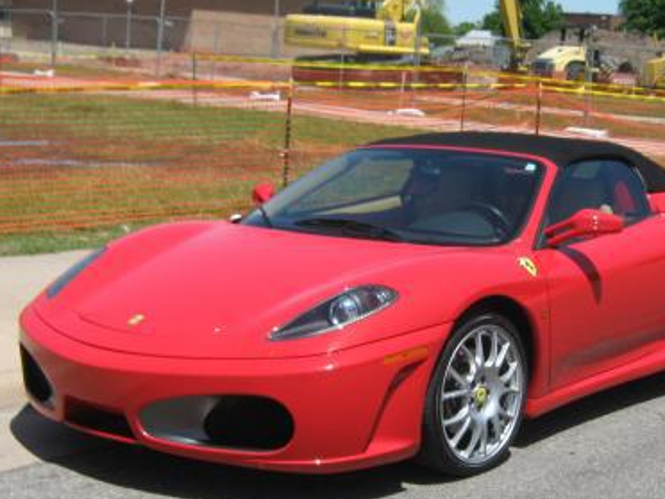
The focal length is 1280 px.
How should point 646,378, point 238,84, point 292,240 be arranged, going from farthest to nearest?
1. point 238,84
2. point 646,378
3. point 292,240

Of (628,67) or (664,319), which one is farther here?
(628,67)

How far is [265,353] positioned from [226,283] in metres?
0.58

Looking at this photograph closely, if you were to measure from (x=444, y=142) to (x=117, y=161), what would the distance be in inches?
422

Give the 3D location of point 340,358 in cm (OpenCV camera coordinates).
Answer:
(3, 40, 467)

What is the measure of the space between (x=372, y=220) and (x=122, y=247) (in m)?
1.14

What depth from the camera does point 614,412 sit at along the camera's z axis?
6352mm

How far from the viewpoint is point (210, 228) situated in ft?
19.9

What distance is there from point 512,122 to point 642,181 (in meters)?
21.6

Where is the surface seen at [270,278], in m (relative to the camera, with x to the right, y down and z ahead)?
(-0.25, 0.11, 5.17)

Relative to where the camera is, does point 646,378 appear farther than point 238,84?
No

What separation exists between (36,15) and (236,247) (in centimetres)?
6763

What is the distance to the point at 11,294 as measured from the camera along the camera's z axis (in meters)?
8.21

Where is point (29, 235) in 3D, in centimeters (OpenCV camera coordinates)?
(-245, -12, 1057)

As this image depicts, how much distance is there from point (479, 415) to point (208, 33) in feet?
187

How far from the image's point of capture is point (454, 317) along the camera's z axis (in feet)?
16.5

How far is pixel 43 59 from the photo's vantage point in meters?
49.1

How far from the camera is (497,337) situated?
5279mm

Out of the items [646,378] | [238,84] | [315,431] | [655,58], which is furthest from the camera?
[655,58]

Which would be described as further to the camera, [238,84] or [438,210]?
[238,84]

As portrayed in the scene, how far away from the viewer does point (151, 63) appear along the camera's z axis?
48.8 m

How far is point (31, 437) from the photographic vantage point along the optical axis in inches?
225

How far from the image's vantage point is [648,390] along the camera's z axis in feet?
22.3
